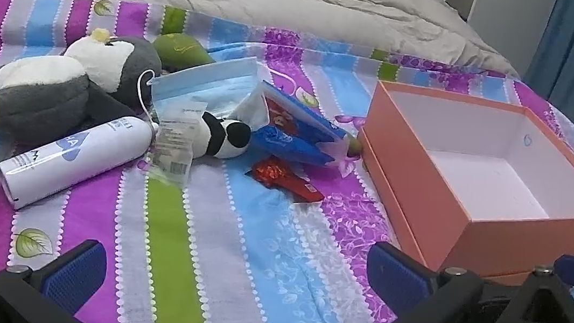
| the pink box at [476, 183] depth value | 60cm. |
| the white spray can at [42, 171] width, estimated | 6cm. |
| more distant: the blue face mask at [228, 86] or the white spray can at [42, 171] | The blue face mask. |
